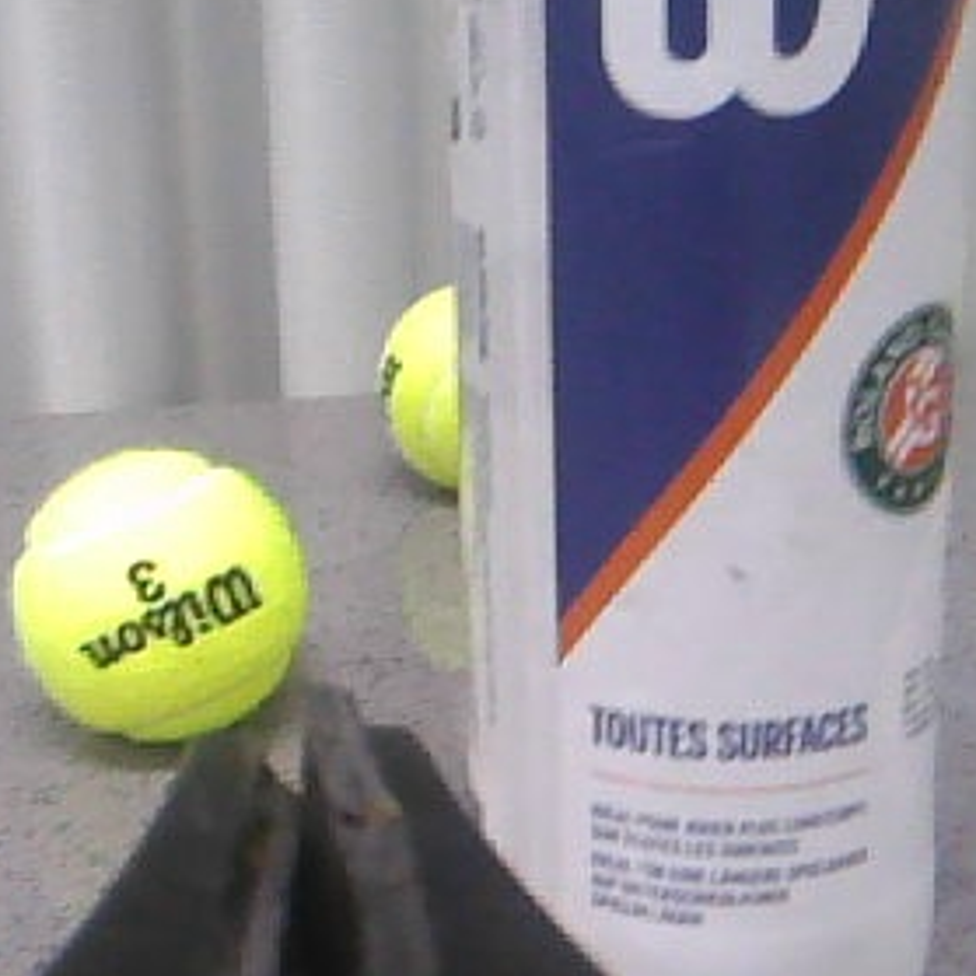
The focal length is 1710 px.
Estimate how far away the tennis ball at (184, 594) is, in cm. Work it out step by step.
Real size ≈ 6.7 cm
Edge pixels: (12, 594), (306, 594)
Size in the image = 306 − 12 = 294 px
Depth = focal length × real size / size in the image = 1710 × 6.7 / 294 = 39.0 cm
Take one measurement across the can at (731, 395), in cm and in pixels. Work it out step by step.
Real size ≈ 6.7 cm
Edge pixels: (463, 395), (949, 395)
Size in the image = 949 − 463 = 486 px
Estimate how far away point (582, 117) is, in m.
0.224
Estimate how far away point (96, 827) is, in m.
0.370
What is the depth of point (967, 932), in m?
0.317
